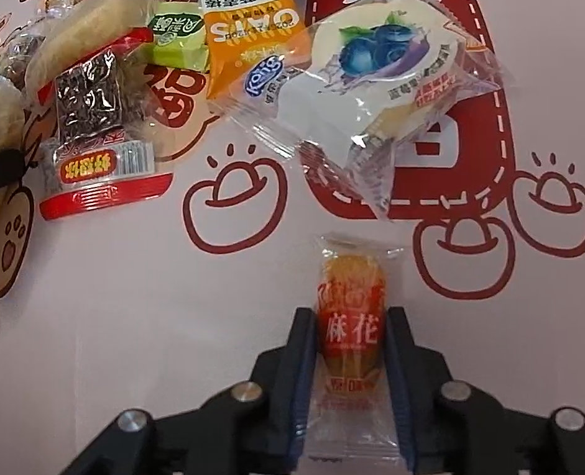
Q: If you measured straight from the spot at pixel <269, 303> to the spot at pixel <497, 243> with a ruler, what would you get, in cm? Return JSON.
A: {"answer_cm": 8.9}
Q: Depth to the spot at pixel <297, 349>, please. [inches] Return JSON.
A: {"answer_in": 3.9}
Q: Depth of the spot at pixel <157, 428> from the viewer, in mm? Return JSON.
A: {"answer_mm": 76}
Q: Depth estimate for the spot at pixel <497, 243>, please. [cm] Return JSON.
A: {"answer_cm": 12.8}
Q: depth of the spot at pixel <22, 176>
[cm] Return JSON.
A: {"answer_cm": 18.6}
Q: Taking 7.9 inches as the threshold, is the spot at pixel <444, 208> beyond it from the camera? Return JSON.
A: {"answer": false}
